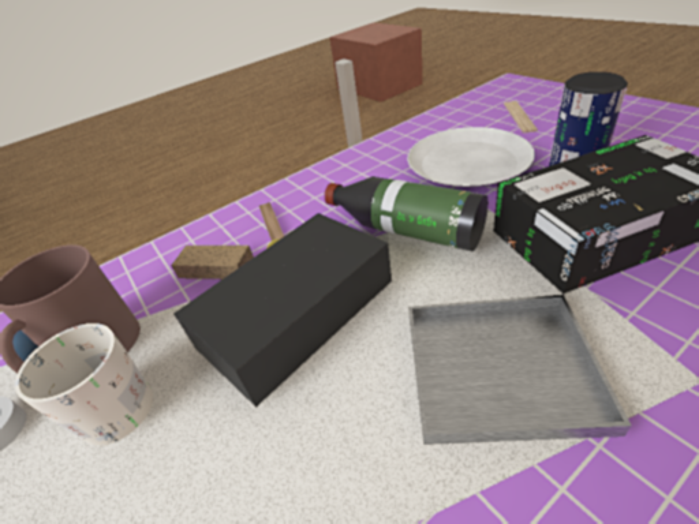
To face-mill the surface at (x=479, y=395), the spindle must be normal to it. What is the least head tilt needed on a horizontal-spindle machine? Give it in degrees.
90 deg
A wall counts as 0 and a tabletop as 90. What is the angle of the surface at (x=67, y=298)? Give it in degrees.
0 deg
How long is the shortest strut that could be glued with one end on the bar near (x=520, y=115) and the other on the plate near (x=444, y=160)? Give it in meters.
0.046 m
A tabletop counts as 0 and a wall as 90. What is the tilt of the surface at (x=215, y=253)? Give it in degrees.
0 deg
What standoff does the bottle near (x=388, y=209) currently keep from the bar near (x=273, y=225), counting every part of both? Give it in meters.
0.068 m
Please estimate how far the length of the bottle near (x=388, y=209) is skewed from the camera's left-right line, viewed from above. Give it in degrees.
31 deg
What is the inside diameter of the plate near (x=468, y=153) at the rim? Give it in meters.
0.177 m
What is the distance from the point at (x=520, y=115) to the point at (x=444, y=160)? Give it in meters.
0.198 m
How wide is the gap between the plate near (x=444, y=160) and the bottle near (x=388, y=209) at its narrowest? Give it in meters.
0.059 m
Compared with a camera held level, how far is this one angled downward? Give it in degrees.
40 deg
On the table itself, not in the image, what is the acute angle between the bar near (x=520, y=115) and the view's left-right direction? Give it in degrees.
88 deg
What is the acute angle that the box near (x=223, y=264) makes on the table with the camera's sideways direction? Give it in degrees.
10 deg
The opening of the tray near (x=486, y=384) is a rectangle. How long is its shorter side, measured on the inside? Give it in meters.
0.121 m
